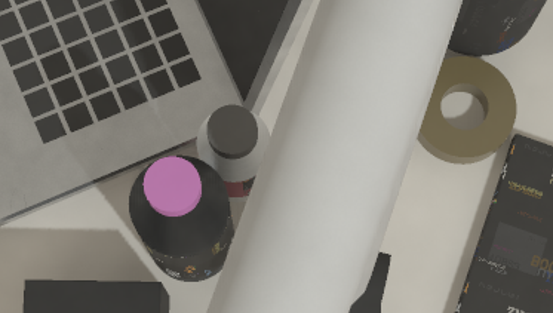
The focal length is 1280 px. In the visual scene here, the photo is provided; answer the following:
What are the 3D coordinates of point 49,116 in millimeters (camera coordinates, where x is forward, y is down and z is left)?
(848, -26, 148)

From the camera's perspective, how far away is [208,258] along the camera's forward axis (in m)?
0.769

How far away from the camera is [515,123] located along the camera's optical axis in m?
0.861

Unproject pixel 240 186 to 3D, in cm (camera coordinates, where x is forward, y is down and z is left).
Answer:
(80.2, 1.9, 2.2)

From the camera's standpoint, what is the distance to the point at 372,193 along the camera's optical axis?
0.413m

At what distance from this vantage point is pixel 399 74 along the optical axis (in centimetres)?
41.1

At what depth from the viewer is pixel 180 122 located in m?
0.848

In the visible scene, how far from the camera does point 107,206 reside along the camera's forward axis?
2.778 ft

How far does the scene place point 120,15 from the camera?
2.838ft

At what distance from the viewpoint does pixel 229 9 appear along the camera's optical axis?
802 mm

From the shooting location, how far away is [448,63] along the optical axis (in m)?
0.851
